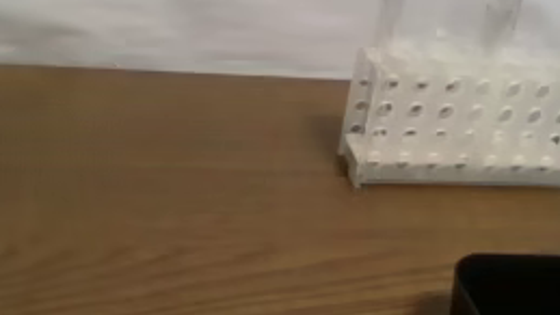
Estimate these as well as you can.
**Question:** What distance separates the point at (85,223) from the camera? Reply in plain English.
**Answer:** It's about 41.7 centimetres away.

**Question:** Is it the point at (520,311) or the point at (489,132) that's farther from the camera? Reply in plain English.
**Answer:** I'd go with the point at (489,132).

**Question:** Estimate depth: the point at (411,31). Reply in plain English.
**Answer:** Somewhere near 65.0 centimetres.

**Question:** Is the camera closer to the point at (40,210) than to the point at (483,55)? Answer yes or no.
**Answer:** Yes

